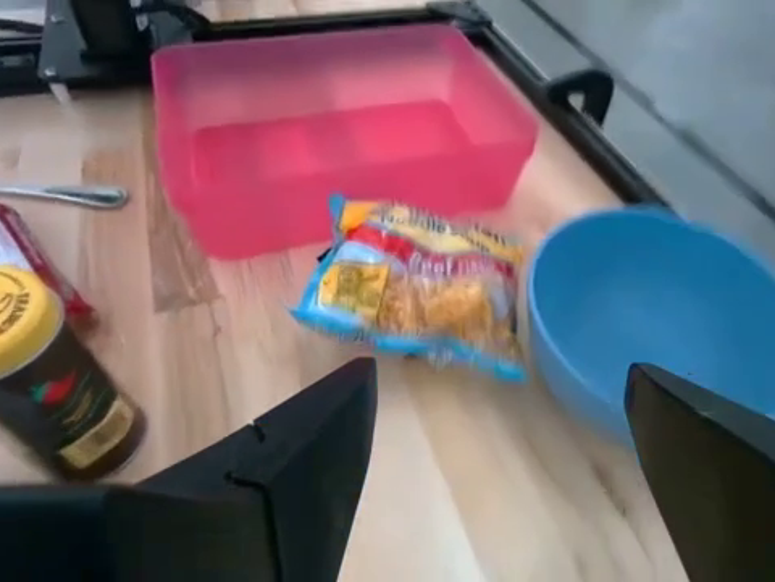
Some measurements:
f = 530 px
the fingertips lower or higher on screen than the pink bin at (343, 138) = Lower.
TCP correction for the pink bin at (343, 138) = Left: 11.2 centimetres / up: 2.0 centimetres.
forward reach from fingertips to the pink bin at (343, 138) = 38.9 centimetres.
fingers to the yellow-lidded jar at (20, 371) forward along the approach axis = 7.4 centimetres.
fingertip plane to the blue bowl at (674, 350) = 20.2 centimetres.
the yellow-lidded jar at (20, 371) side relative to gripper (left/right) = Left.
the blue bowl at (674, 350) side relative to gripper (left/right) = Right.
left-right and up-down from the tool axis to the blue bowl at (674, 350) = Right: 12.6 centimetres / down: 9.4 centimetres.
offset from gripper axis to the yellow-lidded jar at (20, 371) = Left: 17.2 centimetres / down: 3.9 centimetres.
